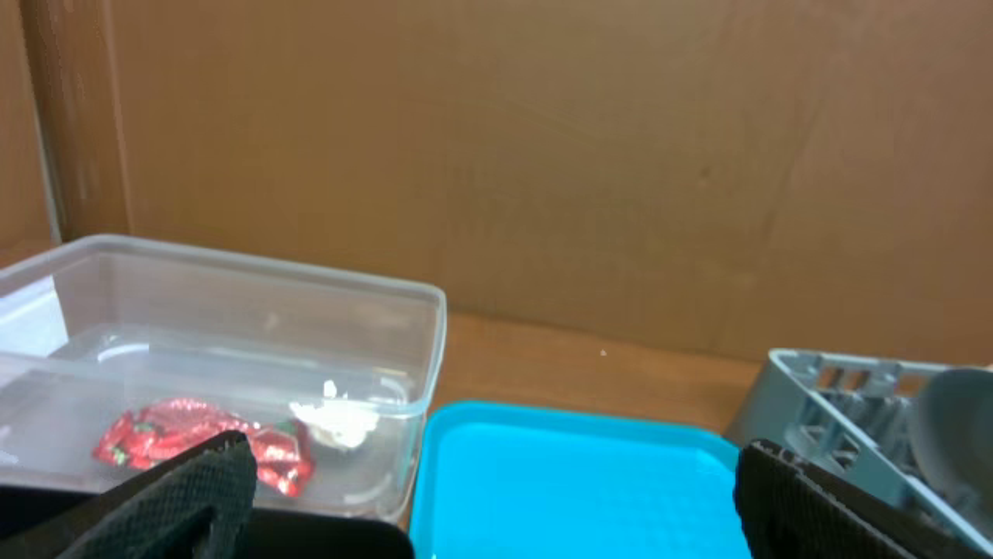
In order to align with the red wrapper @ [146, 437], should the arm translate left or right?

Left

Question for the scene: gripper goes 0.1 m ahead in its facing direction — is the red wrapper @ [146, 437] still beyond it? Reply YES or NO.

YES

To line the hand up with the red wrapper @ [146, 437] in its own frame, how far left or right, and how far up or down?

0.238 m to the left; 0.171 m down

